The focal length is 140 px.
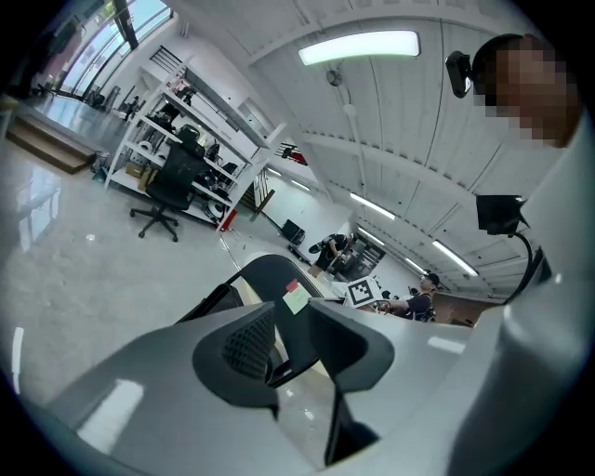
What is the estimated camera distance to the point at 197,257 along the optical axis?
1.515 meters

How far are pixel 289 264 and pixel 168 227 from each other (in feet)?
5.612

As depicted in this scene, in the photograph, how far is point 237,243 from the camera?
2711 millimetres

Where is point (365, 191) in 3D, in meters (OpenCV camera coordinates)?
(1.881, -1.131, 3.276)

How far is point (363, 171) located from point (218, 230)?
3.148m

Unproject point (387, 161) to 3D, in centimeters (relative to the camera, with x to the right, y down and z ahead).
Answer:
(149.2, -117.8, 181.3)

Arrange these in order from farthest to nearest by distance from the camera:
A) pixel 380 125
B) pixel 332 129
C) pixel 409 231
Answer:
1. pixel 409 231
2. pixel 332 129
3. pixel 380 125

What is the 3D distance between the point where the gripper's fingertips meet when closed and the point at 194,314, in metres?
0.690

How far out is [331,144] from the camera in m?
2.449

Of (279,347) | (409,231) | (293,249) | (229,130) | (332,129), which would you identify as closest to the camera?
(279,347)

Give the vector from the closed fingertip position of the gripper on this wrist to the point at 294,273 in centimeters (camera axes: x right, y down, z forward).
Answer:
(-0.2, 8.0, 37.3)

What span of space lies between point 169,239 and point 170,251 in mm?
225

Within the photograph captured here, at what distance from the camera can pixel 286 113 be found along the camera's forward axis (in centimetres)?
240.6

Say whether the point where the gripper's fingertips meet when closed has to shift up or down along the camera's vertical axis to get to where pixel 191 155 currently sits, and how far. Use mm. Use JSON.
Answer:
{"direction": "up", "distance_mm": 1108}

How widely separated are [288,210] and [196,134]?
4321 millimetres

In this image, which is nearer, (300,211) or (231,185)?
(231,185)

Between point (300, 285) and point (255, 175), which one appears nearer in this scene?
point (300, 285)

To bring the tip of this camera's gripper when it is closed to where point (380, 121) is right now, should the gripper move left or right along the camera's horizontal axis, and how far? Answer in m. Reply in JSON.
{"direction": "right", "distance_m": 1.208}

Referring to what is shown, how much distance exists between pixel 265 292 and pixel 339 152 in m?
3.291

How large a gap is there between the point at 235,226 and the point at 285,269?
3281 millimetres

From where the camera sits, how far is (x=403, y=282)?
390.9 centimetres

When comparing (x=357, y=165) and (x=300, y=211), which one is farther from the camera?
(x=300, y=211)

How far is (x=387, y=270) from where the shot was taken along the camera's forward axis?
13.976 feet

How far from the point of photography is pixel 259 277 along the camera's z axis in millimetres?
530

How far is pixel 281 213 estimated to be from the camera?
5.782 meters

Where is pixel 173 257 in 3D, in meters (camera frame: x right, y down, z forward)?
(-1.253, 0.233, 1.212)

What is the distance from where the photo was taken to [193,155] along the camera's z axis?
4.844 feet
